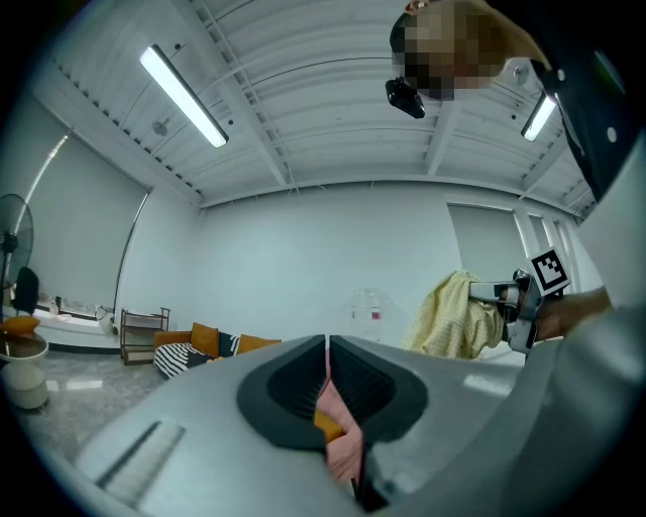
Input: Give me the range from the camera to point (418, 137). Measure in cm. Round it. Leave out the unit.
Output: 121
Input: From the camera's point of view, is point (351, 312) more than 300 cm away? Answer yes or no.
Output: no
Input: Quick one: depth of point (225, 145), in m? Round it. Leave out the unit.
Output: 1.39
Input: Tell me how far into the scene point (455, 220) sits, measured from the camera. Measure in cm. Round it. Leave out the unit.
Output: 147
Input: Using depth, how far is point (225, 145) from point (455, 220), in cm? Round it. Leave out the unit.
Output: 291
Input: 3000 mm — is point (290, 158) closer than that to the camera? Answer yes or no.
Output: yes
